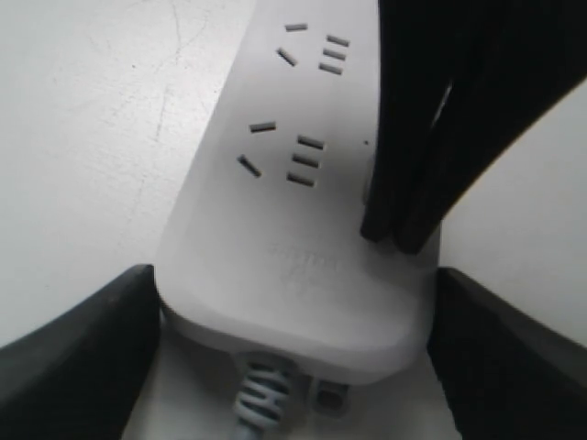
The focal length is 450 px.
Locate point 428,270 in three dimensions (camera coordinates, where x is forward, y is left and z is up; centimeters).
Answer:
(10.8, -3.3, -1.7)

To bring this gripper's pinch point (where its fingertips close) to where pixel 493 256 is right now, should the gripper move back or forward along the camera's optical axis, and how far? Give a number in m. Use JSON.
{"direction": "forward", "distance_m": 0.025}

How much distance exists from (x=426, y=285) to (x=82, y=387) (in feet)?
0.24

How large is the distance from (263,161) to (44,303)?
0.07 metres

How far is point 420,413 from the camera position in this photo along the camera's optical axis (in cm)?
12.2

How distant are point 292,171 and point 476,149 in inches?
2.07

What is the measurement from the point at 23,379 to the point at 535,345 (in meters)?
0.08

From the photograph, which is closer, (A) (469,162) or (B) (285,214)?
(A) (469,162)

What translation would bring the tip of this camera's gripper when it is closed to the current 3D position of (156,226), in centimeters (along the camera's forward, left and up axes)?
(1.5, 4.2, 2.4)

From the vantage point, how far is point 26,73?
0.497 ft

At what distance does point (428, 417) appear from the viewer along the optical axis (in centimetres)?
9.9

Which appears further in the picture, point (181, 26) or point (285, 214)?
point (181, 26)

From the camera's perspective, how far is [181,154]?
14.6 centimetres

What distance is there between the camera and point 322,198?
4.41 inches

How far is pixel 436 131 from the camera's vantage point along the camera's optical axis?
2.98 inches

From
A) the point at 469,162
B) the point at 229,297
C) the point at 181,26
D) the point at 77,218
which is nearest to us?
the point at 469,162

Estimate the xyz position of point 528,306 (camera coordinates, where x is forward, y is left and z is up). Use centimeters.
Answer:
(13.9, -7.2, -3.3)

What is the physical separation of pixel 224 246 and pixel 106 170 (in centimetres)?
5.9

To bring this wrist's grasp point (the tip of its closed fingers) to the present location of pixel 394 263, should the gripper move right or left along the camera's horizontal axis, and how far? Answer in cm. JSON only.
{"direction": "right", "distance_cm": 2.3}

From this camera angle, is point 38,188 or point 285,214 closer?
point 285,214

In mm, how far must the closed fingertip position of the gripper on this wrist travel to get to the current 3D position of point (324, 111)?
57

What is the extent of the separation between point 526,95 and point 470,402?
2.04 inches

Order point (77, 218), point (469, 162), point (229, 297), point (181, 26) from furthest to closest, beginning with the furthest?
point (181, 26) > point (77, 218) > point (229, 297) > point (469, 162)

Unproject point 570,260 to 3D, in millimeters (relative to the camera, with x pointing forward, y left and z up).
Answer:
(148, -90, -20)

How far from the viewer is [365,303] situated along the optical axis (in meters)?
0.10

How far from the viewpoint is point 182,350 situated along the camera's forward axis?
12.0 cm

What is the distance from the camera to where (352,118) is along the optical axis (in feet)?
0.41
